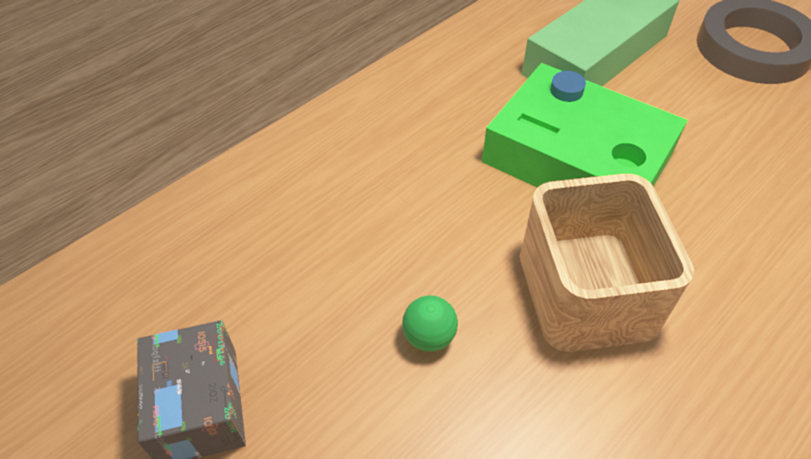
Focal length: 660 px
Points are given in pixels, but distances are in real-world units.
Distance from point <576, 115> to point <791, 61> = 0.249 m
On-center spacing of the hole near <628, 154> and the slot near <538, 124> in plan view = 0.078 m
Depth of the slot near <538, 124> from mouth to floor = 0.006 m
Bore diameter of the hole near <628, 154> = 0.028 m
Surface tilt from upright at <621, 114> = 90 degrees
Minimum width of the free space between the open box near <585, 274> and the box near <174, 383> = 0.221 m
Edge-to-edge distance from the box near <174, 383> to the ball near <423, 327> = 0.119 m
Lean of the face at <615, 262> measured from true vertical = 90 degrees
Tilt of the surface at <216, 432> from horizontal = 90 degrees
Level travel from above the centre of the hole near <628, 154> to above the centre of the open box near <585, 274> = 0.111 m
